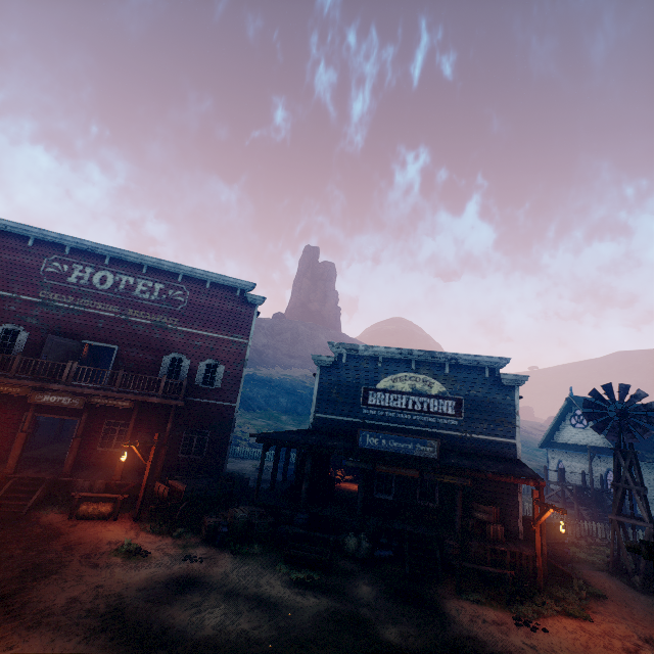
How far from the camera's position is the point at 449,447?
51.5 ft

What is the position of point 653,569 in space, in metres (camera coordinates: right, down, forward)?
(15.46, 11.49, 15.48)

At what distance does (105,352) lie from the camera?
25.8 meters

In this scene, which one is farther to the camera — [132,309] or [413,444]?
[132,309]

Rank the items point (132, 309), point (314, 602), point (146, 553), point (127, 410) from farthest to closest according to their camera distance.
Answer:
point (132, 309), point (127, 410), point (146, 553), point (314, 602)

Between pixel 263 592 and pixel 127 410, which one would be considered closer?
pixel 263 592

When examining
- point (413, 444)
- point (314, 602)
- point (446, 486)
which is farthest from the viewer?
point (446, 486)

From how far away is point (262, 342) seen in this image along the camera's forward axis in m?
78.8

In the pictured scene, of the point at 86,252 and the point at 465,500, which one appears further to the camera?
the point at 86,252

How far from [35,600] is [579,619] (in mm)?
15088

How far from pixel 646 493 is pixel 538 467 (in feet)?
111

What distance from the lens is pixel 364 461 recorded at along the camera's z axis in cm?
1442

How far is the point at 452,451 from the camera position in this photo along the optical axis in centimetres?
1538

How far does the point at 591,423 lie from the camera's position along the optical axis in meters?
30.6

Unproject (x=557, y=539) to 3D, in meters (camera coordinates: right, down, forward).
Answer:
(10.48, 9.64, 14.87)

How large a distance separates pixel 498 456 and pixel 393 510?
5.48 metres

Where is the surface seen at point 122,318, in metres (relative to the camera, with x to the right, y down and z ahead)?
(-11.81, -0.50, 18.84)

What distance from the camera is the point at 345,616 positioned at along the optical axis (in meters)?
8.65

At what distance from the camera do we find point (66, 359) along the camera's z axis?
56.3ft

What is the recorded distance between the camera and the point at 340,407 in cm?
1705

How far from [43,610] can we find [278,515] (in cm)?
835

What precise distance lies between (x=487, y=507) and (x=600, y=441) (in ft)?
77.7

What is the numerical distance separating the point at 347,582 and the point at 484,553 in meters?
5.99
